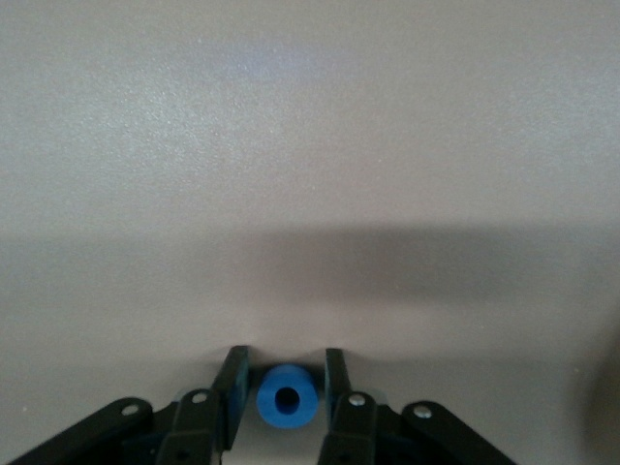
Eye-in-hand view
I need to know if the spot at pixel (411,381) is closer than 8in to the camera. Yes.
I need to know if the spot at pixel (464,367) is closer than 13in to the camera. Yes.
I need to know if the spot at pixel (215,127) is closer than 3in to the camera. No.
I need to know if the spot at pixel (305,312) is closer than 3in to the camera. No.
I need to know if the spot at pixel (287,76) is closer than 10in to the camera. Yes.
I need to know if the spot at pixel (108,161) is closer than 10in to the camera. Yes.
